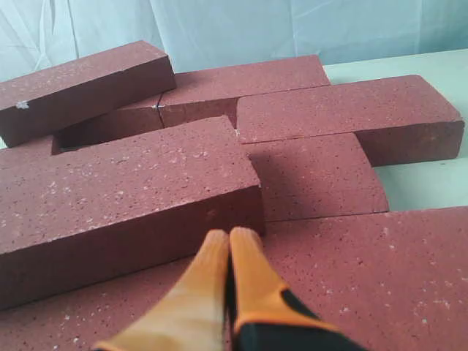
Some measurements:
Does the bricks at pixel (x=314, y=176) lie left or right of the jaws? Right
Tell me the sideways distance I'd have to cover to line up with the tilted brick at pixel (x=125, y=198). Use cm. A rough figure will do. Left: 8 cm
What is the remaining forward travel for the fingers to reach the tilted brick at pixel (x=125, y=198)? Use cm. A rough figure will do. 14 cm
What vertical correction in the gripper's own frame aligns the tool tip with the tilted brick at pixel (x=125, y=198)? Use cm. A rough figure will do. Down: 5 cm
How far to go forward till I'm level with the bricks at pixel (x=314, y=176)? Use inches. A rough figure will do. 8 in
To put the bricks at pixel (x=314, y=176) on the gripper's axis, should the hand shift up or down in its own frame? Down
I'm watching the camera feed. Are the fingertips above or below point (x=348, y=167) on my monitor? Below
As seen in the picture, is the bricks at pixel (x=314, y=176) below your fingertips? No
